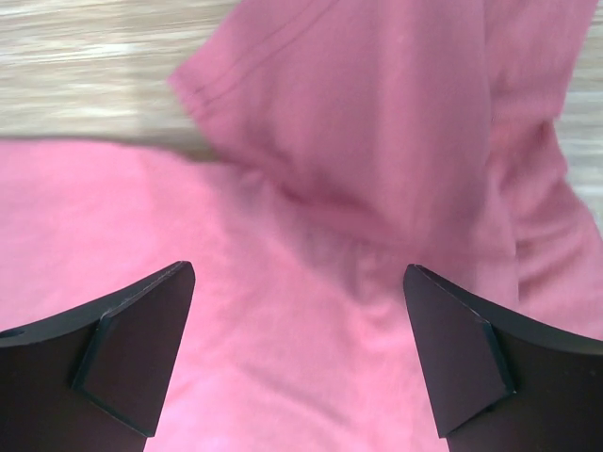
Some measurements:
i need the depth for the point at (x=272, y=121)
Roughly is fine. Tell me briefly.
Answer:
Looks like 166 millimetres.
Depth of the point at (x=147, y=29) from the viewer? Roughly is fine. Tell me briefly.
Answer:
Approximately 167 millimetres.
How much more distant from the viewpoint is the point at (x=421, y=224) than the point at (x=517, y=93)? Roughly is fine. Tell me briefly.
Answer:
My estimate is 25 millimetres.
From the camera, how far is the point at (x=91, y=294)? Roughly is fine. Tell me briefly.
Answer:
Close to 231 millimetres.
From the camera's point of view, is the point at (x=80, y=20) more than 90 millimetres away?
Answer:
Yes.
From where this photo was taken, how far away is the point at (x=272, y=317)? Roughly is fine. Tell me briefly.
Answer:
Estimated at 200 millimetres.
